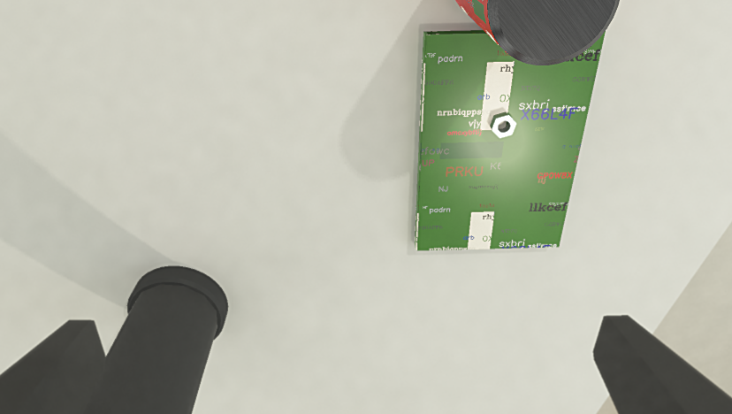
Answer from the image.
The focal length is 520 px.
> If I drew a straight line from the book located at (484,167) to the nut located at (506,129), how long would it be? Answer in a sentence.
They're about 3.7 cm apart.
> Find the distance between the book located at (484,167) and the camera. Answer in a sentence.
It's about 42.5 cm away.
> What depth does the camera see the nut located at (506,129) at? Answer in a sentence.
I'd estimate 40.3 cm.
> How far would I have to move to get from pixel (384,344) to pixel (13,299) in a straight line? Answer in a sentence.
The distance is about 36.3 cm.
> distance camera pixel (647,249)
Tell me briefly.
Close to 48.6 cm.
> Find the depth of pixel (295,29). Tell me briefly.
37.6 cm.
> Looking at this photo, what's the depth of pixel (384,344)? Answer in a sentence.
It's roughly 53.9 cm from the lens.
